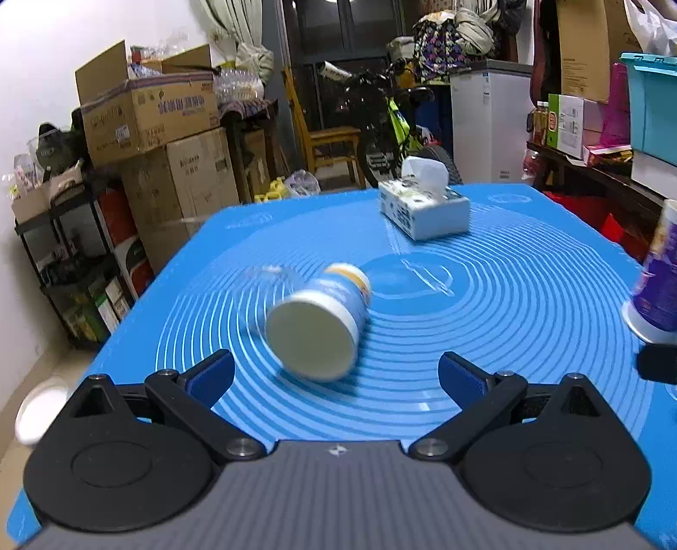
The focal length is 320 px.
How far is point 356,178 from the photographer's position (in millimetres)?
2303

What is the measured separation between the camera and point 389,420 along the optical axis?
0.191 metres

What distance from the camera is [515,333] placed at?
0.240 metres

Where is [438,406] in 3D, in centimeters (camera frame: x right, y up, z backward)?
(6.6, -8.7, -19.4)

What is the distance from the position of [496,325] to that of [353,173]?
2.171m

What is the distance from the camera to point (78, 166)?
729mm

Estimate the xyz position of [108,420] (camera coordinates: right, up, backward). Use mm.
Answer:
(-55, -34, -56)

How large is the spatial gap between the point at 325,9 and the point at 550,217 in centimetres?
308.5

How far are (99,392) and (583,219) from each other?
1211mm

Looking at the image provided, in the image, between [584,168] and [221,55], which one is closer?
[584,168]

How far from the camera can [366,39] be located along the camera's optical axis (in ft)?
7.915

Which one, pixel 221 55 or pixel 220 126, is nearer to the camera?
pixel 220 126

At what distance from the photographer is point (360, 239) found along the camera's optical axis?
1.408ft

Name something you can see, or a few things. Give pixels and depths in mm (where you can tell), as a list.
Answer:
- tissue box [424,209]: 384 mm
- blue mat [488,340]: 238 mm
- small white cup [37,409]

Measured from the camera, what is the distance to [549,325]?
23.9 centimetres

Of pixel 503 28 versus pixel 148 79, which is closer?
pixel 148 79

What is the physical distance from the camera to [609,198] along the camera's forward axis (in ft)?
2.541

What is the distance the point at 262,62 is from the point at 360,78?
27.57 inches
